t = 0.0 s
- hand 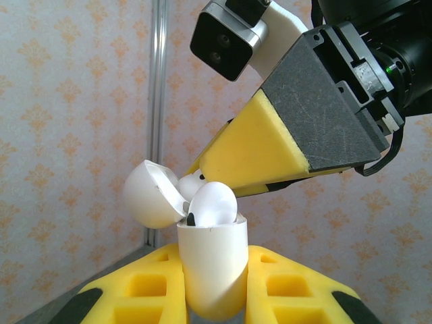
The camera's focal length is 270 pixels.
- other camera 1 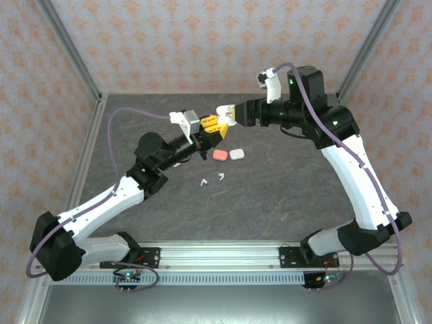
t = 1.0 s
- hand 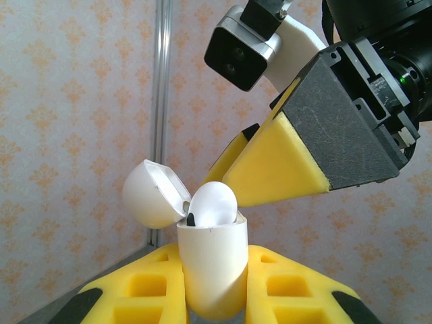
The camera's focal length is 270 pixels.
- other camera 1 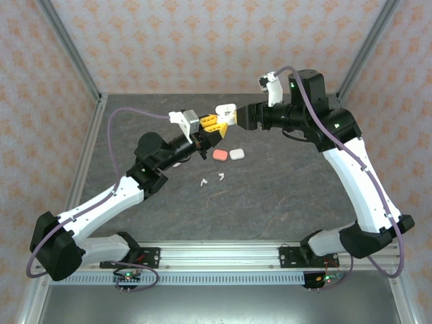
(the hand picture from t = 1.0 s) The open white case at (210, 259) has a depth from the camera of 71 mm.
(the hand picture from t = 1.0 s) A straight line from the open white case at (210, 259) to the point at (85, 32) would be 671 mm long.
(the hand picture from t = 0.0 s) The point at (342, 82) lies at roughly 108 mm from the camera.
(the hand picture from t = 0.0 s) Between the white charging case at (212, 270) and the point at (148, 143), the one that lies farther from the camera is the point at (148, 143).
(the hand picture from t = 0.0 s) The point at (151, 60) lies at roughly 790 mm from the camera.
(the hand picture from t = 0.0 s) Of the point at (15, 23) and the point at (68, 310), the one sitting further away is the point at (15, 23).
